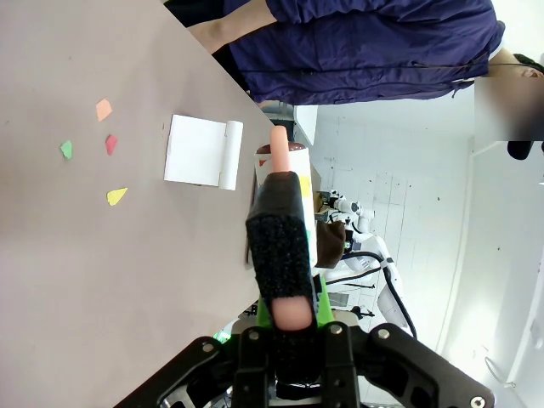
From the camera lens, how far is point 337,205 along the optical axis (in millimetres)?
2426

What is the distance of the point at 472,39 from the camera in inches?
17.80

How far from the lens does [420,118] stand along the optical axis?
351.9 centimetres

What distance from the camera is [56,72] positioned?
0.22 metres

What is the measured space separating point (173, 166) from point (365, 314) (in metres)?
2.77

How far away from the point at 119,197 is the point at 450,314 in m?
4.17

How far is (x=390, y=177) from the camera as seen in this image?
12.871 feet

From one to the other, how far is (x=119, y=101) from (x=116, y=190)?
111mm

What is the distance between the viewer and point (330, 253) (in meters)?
1.02

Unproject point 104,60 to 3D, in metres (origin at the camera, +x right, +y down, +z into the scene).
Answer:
(-0.197, -0.181, 0.278)

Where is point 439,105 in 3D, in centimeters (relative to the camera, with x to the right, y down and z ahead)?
(189.6, -133.6, 309.9)

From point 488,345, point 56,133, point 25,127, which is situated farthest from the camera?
point 488,345

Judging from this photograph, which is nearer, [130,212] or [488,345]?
[130,212]

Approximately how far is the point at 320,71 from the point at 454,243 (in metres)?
3.75

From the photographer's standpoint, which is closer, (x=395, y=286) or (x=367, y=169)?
(x=395, y=286)

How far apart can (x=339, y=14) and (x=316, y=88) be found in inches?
7.69

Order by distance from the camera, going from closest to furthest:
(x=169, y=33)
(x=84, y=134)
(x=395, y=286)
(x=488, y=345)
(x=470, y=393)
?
1. (x=470, y=393)
2. (x=84, y=134)
3. (x=169, y=33)
4. (x=395, y=286)
5. (x=488, y=345)

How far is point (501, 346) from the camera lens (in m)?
2.01

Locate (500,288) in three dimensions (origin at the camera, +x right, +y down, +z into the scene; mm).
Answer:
(2090, 648, 2320)

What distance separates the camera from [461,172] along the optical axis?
3.59 metres

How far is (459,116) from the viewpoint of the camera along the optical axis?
10.211ft

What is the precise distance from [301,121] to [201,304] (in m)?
1.12

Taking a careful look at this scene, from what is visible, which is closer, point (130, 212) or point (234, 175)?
point (130, 212)
